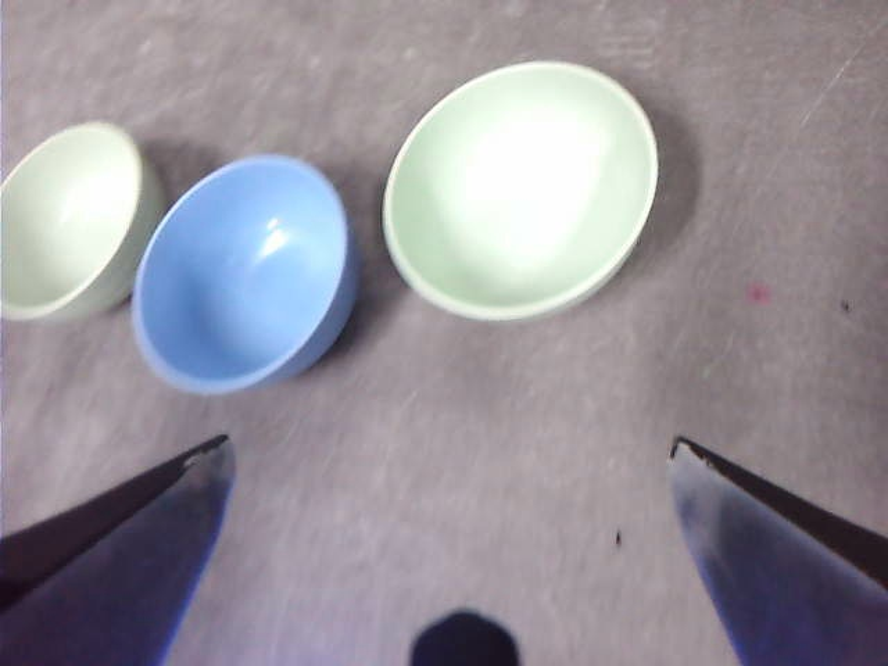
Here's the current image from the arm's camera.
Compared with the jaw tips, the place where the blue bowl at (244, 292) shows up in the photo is higher.
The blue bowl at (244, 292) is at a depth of 0.40 metres.
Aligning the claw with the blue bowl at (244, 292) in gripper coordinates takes 0.13 metres left and 0.05 metres down.
